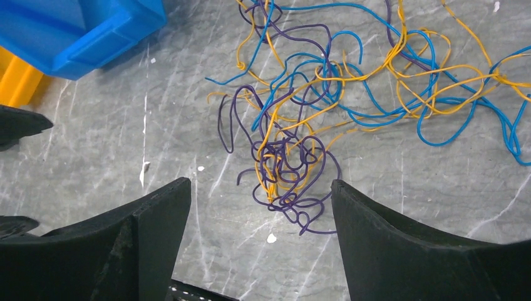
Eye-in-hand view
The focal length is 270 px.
**Question:** If the camera had to dodge the yellow bin at (20,78), which way should it dodge, left or right?
(A) left
(B) right
**Answer:** (B)

**Question:** If this image were displayed normally, would the part of the blue bin at (67,34) show up on the left or right half?
(A) left
(B) right
**Answer:** (A)

